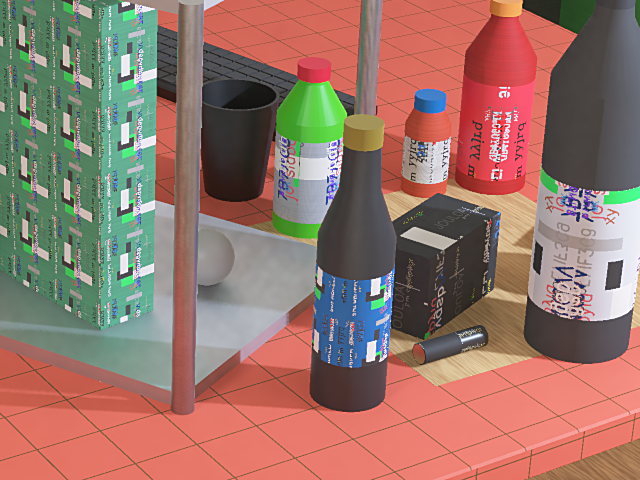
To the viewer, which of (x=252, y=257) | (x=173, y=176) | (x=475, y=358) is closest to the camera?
(x=475, y=358)

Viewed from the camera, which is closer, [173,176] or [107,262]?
[107,262]

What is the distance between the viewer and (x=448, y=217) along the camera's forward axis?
172.4 centimetres

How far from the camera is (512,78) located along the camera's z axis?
6.233 feet

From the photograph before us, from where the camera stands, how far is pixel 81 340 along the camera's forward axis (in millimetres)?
1631

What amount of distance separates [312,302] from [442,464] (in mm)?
264

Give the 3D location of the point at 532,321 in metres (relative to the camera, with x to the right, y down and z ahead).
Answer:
(0.175, 0.067, 1.674)

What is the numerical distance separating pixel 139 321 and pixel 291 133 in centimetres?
24.8

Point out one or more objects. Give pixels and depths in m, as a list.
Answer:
- box [442,262]: 1.670 m

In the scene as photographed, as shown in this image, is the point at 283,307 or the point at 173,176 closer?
the point at 283,307

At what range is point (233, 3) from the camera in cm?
240.8

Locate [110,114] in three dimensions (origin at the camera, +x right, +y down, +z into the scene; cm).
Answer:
(-16.2, -9.7, 157.0)

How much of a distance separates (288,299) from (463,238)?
156mm

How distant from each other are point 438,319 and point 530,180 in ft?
1.10

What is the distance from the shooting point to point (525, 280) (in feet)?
5.88

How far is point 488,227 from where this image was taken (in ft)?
5.66

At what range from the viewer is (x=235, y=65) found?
2.18 metres

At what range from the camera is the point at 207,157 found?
1897 millimetres
